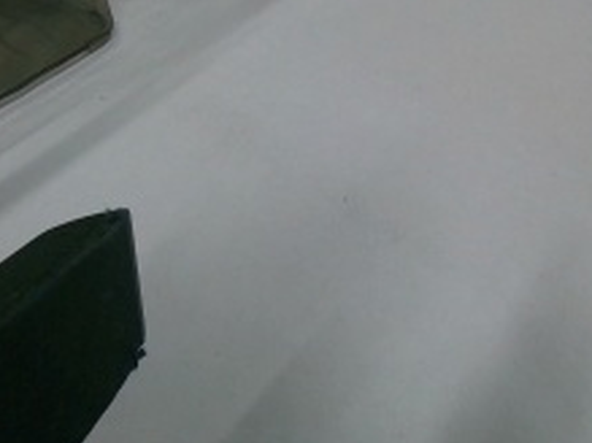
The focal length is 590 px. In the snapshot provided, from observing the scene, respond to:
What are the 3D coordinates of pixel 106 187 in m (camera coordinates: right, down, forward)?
(-0.049, -0.009, 0.160)

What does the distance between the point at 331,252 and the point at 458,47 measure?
9.4cm

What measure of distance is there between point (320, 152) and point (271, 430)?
0.251 feet

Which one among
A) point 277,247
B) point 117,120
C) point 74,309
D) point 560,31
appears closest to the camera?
point 74,309

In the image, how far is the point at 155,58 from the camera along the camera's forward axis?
18.9cm

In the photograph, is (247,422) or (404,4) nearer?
(247,422)

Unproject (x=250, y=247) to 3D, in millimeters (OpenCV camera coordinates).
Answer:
(-11, 6, 148)

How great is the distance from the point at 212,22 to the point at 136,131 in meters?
0.053

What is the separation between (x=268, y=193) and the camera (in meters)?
0.157

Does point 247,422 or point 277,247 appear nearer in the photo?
point 247,422

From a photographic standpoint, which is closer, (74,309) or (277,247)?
(74,309)

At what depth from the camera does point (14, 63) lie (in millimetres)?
173

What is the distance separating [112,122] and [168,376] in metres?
0.079

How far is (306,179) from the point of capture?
0.525 ft

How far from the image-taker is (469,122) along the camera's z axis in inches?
6.76

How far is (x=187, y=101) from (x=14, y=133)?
0.155 ft

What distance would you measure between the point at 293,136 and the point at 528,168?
68mm

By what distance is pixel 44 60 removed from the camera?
0.180m

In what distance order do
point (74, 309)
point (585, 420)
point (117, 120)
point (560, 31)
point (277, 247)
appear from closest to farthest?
point (74, 309)
point (585, 420)
point (277, 247)
point (117, 120)
point (560, 31)

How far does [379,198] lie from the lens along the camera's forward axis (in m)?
0.156

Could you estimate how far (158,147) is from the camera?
0.549 feet

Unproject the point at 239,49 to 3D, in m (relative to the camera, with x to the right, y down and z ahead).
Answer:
(-0.018, -0.056, 0.192)

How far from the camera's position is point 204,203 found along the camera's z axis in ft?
0.511
